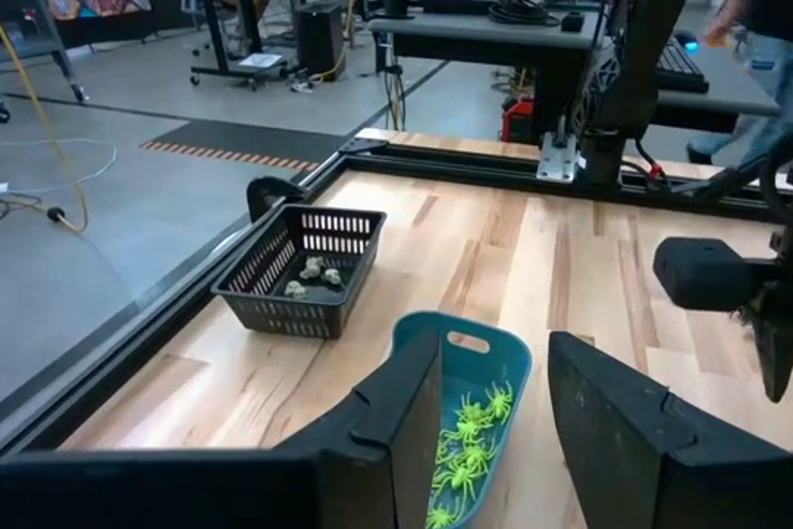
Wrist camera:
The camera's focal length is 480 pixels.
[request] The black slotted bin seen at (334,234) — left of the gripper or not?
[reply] Yes.
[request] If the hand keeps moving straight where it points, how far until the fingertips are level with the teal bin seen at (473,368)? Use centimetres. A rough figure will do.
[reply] 22 centimetres.
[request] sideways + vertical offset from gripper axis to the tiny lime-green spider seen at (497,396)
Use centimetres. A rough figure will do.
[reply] 2 centimetres right, 15 centimetres down.
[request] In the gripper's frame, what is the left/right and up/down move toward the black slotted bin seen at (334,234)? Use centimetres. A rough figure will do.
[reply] 14 centimetres left, 8 centimetres down.
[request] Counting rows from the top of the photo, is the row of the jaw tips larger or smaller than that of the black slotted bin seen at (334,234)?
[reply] Larger.
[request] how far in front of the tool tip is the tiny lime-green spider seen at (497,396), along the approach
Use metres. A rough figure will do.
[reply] 0.20 metres.
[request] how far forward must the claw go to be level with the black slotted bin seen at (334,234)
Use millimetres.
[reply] 392 millimetres.
